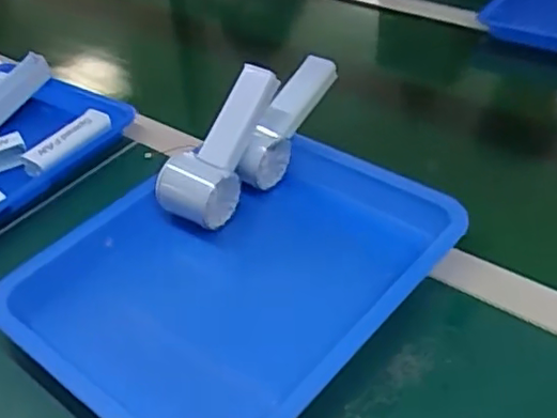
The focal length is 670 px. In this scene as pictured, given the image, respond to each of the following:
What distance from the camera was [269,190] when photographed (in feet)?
2.090

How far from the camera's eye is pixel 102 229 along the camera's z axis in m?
0.587

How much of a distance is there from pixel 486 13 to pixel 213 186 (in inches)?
20.32

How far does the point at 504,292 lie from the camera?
535 millimetres

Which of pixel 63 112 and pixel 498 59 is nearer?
pixel 63 112

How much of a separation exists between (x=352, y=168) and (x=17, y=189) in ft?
1.070

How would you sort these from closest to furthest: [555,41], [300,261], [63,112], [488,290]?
[488,290] → [300,261] → [63,112] → [555,41]

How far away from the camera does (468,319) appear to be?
0.523 metres

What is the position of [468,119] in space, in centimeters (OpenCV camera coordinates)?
(25.8, -12.3, 94.3)

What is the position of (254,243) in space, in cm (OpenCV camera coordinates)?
(-2.3, 3.2, 61.2)

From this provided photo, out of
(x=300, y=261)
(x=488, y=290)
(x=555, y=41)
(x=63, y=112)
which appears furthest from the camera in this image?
(x=555, y=41)

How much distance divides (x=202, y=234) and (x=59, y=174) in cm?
18.4

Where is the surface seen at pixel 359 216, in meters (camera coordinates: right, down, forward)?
(0.071, 0.007, 0.607)

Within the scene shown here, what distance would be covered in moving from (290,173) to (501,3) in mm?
450

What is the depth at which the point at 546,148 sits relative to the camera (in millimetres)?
830

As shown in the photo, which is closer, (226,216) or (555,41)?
(226,216)

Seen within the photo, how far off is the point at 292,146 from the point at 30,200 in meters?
0.264

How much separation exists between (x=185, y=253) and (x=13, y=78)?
1.173ft

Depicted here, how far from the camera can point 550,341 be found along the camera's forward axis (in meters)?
0.498

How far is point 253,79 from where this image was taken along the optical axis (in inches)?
23.49

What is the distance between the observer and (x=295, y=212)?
628 mm

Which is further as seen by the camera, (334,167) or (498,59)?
(498,59)

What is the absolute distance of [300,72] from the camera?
654 millimetres
